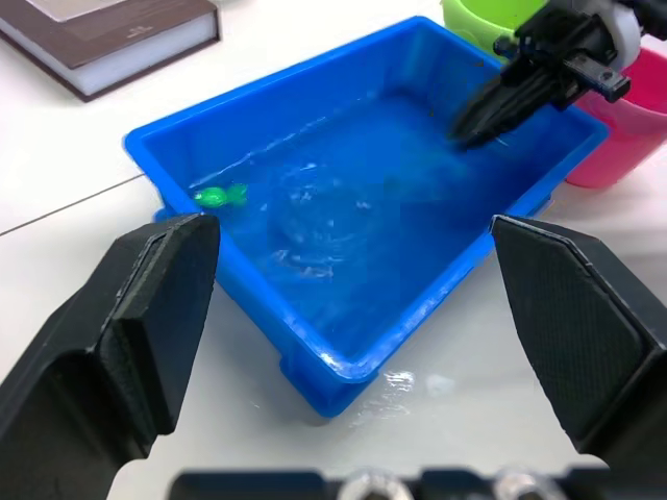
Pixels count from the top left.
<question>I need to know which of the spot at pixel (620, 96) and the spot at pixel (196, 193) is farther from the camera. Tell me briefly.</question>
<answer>The spot at pixel (196, 193) is further away.</answer>
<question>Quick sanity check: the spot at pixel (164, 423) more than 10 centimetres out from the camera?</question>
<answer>no</answer>
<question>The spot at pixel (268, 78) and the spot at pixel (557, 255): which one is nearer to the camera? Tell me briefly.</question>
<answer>The nearer one is the spot at pixel (557, 255).</answer>
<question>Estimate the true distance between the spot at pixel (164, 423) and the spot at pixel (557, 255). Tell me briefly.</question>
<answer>About 7.4 centimetres apart.</answer>
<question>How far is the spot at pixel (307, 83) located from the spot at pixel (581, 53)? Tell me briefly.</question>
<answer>Close to 17.8 centimetres.</answer>
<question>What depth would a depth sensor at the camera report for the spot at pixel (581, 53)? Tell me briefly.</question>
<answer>Looks like 23.9 centimetres.</answer>
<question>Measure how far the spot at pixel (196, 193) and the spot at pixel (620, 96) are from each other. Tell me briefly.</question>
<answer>I get 26.9 centimetres.</answer>
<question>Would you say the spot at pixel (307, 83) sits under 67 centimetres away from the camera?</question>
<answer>yes</answer>
